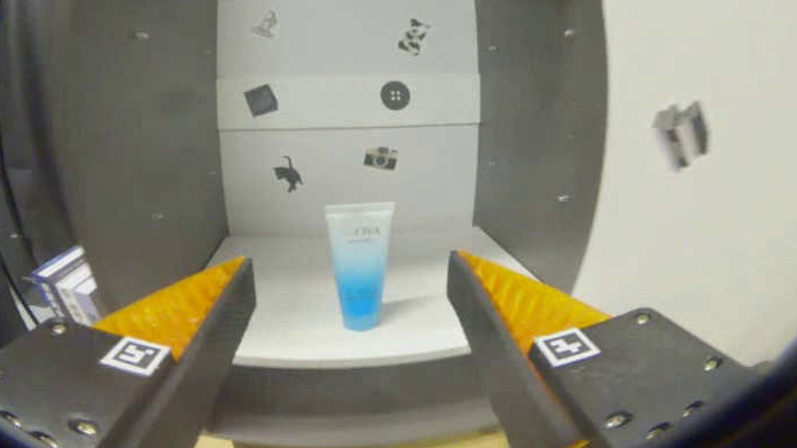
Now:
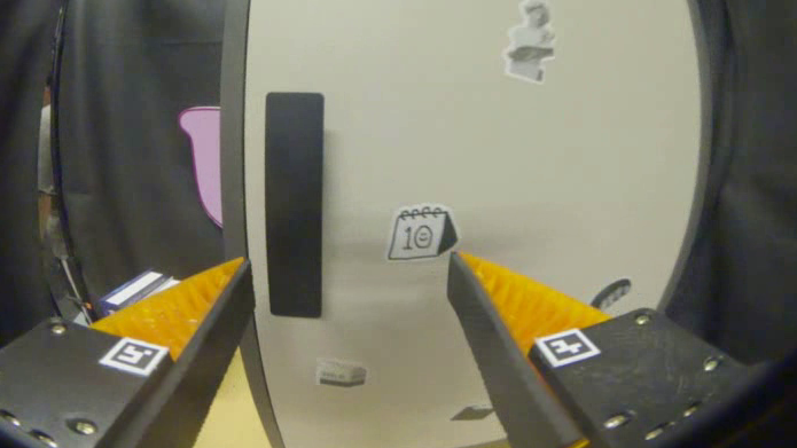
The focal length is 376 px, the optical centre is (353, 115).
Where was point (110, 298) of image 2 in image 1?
[41, 273]
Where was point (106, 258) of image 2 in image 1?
[51, 234]
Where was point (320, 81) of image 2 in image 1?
moved
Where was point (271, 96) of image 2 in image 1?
moved
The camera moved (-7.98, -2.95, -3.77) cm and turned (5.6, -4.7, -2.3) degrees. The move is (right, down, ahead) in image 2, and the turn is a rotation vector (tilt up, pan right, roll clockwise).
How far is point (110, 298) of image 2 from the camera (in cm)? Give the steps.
Same point in image 1: (41, 273)
Lens distortion: too large to triangulate
Depth ≈ 40.9 cm
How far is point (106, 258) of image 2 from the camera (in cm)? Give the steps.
Same point in image 1: (51, 234)
Lens distortion: too large to triangulate
Depth ≈ 65.1 cm
